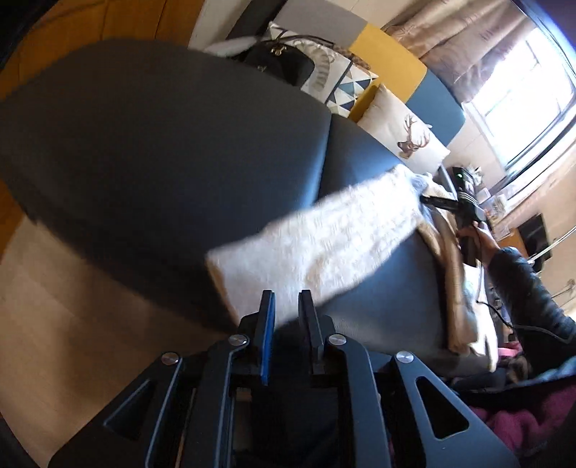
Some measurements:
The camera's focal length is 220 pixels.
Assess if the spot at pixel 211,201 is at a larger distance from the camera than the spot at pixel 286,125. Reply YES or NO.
NO
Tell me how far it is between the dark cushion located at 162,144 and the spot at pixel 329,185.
0.249 metres
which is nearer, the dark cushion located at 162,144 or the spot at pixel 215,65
the dark cushion located at 162,144
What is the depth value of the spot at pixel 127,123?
0.223 metres
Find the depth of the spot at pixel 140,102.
0.250 metres
